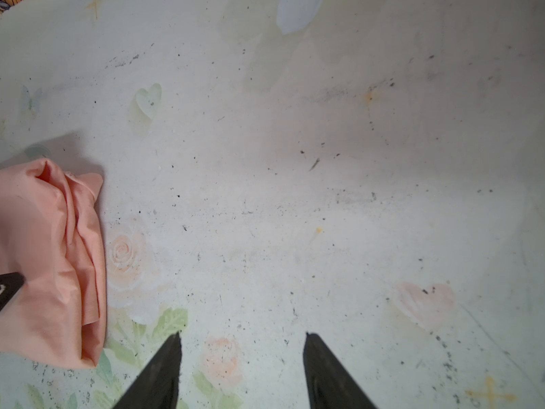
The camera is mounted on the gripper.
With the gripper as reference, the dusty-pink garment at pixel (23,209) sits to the left.
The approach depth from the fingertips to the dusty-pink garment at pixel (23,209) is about 181 mm.
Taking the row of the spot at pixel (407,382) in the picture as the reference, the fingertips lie above it.
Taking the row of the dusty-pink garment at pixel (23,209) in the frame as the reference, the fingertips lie below it.
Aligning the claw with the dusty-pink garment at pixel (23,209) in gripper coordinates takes 252 mm to the left and 26 mm down.
